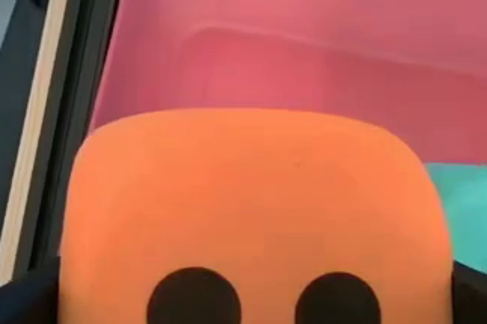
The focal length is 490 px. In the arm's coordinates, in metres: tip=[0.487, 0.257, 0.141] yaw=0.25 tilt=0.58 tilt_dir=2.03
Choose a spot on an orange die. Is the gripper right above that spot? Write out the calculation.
Orange die: pixel (254, 294)
Going straight down, the gripper lands at: (241, 280)
Error right in the picture ≈ 0.003 m
Error up in the picture ≈ -0.004 m
Picture right, in the arm's axes = (cos(yaw), sin(yaw)) = (cos(0.25), sin(0.25)) = (0.969, 0.247)
Picture up, in the arm's axes = (-sin(yaw), cos(yaw)) = (-0.247, 0.969)
Move = error right × picture right + error up × picture up = 0.003 × (0.969, 0.247) + (-0.004) × (-0.247, 0.969) = (0.004, -0.003) m
Target = tip + move = (0.487, 0.257) + (0.004, -0.003) = (0.491, 0.254) m
Length of the move = √(0.004² + (-0.003)²) = 0.005 m
Lined up (within 0.02 m)? 0.005 < 0.02, so yes
